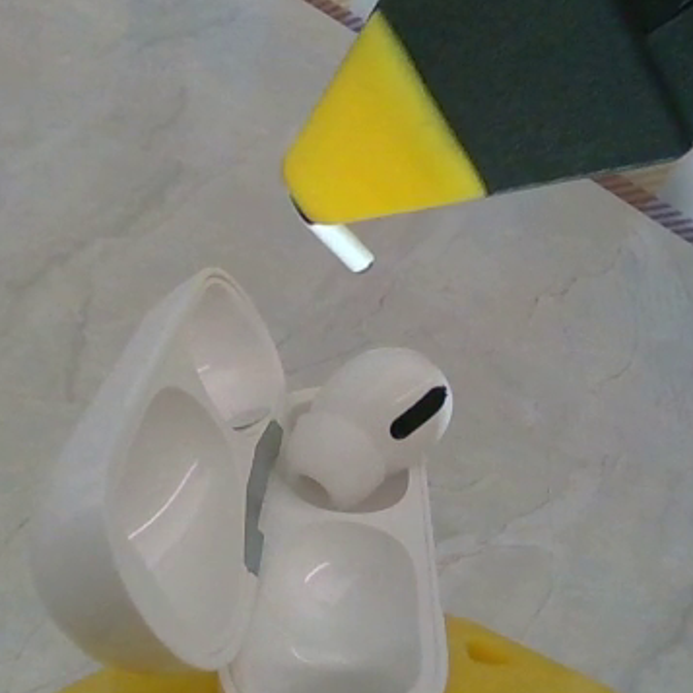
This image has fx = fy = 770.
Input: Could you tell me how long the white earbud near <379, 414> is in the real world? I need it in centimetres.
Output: About 2.0 cm.
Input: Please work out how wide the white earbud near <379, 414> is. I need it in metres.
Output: About 0.014 m.
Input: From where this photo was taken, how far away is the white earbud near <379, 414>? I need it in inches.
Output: About 3.5 in.
